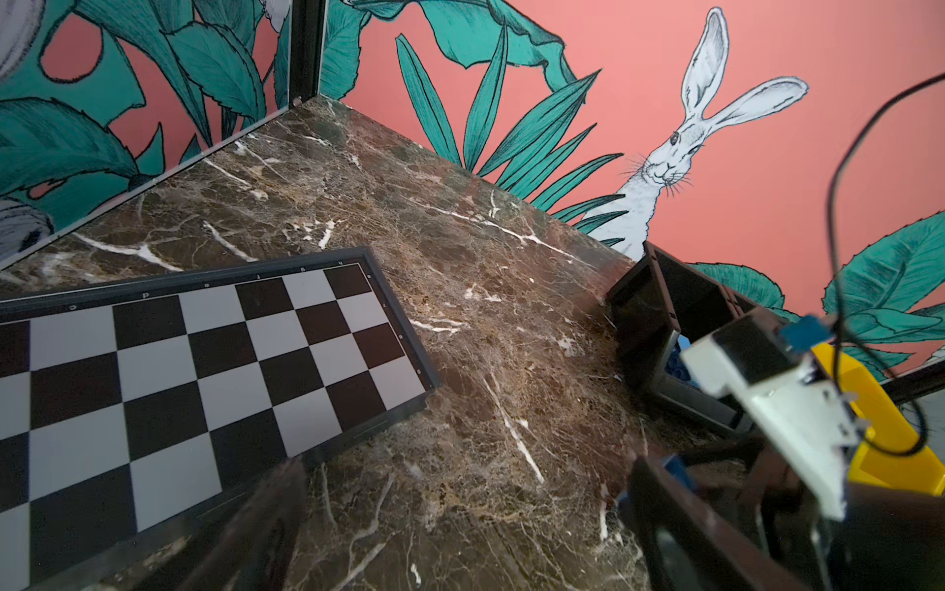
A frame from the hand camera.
Q1. hey, quick one: if someone slid the black plastic bin at pixel (664,300) over to the checkerboard at pixel (165,388), would it be getting closer to the camera or farther from it?
(A) closer
(B) farther
A1. A

Q2. Which way should the gripper move sideways to get away from the checkerboard at pixel (165,388), left or right?
(A) right
(B) left
A2. A

Q3. Judging by the photo, is the black plastic bin at pixel (664,300) more to the left or more to the right than the checkerboard at pixel (165,388)?
(A) right
(B) left
A3. A

